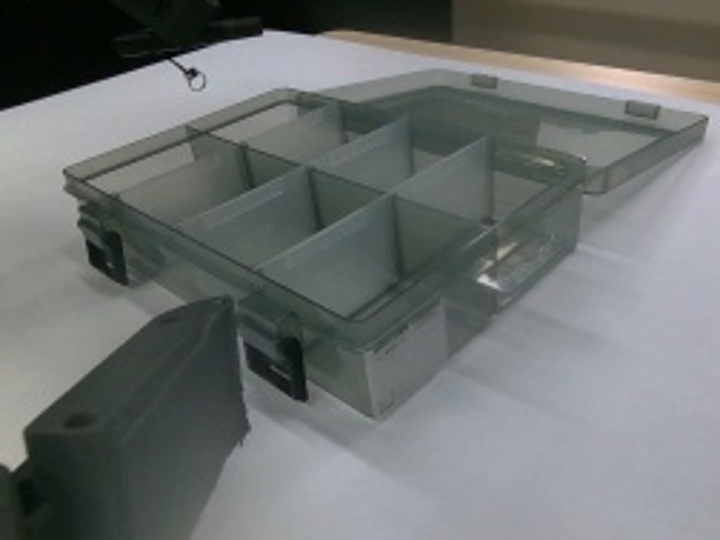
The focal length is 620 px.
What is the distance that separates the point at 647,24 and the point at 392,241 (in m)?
1.441

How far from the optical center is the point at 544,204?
0.216 meters

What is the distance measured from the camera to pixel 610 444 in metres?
0.172

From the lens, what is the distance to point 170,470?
2.99 inches

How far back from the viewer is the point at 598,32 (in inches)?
58.31

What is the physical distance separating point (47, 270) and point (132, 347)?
0.253m

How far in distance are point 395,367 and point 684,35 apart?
1475 mm

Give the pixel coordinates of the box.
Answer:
(330, 218)

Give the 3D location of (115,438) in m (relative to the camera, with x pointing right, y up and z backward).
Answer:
(-0.024, -0.017, -0.065)

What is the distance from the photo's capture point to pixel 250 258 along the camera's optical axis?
0.846ft

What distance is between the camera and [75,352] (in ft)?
0.819

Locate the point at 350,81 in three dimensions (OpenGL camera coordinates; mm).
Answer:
(-6, 147, -492)

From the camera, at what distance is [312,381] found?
0.671 ft

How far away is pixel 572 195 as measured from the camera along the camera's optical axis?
0.764 ft

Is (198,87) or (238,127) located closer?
(238,127)

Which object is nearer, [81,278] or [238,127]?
[81,278]

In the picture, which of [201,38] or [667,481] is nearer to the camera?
[667,481]

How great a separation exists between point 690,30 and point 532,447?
4.809 ft
